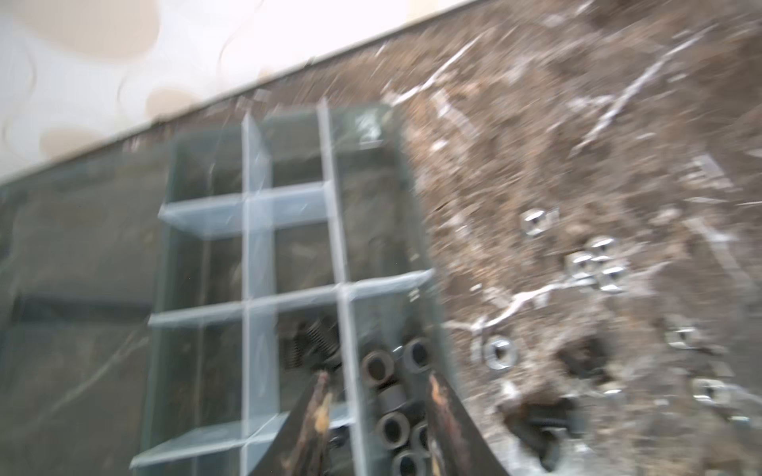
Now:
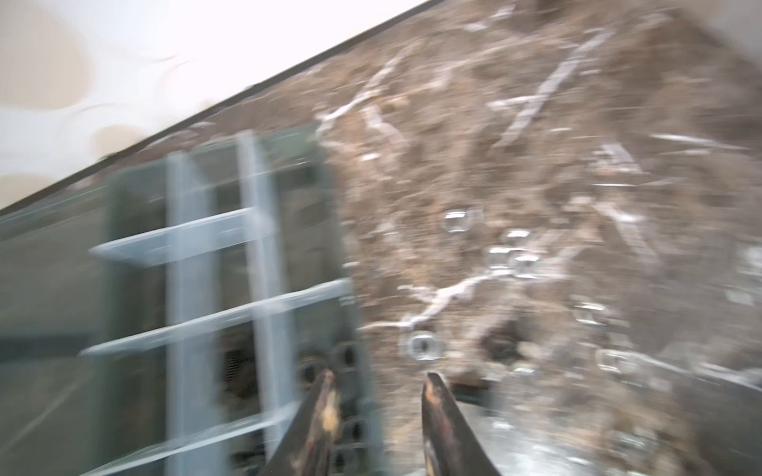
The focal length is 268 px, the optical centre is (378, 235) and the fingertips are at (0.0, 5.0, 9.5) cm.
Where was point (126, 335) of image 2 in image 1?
[182, 307]
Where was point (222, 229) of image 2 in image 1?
[289, 204]
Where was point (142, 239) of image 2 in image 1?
[205, 207]
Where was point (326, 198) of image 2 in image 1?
[402, 184]
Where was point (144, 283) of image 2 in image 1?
[198, 255]
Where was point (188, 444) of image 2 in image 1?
[258, 435]
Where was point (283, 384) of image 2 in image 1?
[357, 378]
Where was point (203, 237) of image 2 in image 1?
[268, 211]
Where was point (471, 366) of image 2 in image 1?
[549, 380]
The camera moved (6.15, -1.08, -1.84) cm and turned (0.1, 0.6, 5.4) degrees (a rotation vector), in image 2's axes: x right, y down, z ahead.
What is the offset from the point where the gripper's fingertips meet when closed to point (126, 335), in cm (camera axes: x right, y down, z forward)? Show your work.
Match in image 1: (182, 307)
Lens distortion: small
Corrected for the turn = (182, 307) rotated by (-0.1, -0.6, -5.4) degrees = (185, 326)
Shift in x = 185 - 126 = 59 px
Pixels from centre = 185 - 378 = -193 px
Depth = (focal length * move right - pixels from centre * move ahead) / shift = (268 * 6.15 - (-193) * (-1.84)) / 59 = (1648.2 - 355.12) / 59 = 1293.08 / 59 = 21.9 cm
Right of the camera ≈ -20.7 cm
Down from the camera ≈ 7.7 cm
Offset = (right, down, depth) - fingertips = (-20.7, 7.7, 21.9) - (0.0, 5.0, 9.5) = (-20.7, 2.7, 12.4) cm
Is that point where the fingertips would close? no
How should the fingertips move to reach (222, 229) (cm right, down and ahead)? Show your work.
Match in image 1: (289, 204)
Lens distortion: small
Corrected for the turn = (289, 204) rotated by (-0.1, -0.6, -5.4) degrees = (283, 213)
Shift in x = 283 - 222 = 61 px
Pixels from centre = 283 - 378 = -95 px
Depth = (focal length * move right - pixels from centre * move ahead) / shift = (268 * 6.15 - (-95) * (-1.84)) / 61 = (1648.2 - 174.8) / 61 = 1473.4 / 61 = 24.2 cm
Right of the camera = (x - centre x) * depth / focal length = (222 - 378) * 24.2 / 268 = -14.1 cm
Down from the camera = (y - centre y) * depth / focal length = (229 - 235) * 24.2 / 268 = -0.5 cm
Offset = (right, down, depth) - fingertips = (-14.1, -0.5, 24.2) - (0.0, 5.0, 9.5) = (-14.1, -5.5, 14.7) cm
Is that point where the fingertips would close? no
